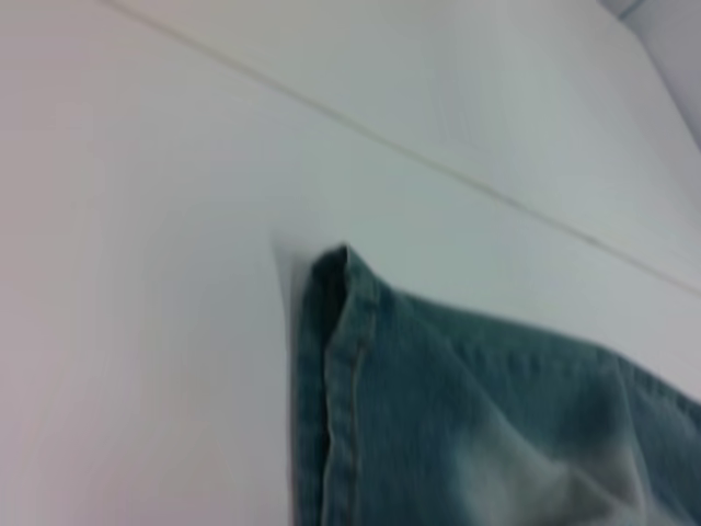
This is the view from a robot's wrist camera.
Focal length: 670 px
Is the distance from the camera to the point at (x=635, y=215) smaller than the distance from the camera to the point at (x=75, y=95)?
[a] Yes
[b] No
b
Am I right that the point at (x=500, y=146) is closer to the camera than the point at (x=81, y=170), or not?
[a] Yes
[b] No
b
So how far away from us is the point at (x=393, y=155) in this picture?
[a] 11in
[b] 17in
b
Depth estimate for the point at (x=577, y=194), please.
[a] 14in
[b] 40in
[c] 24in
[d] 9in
c
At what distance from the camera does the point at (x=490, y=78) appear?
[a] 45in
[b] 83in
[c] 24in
c
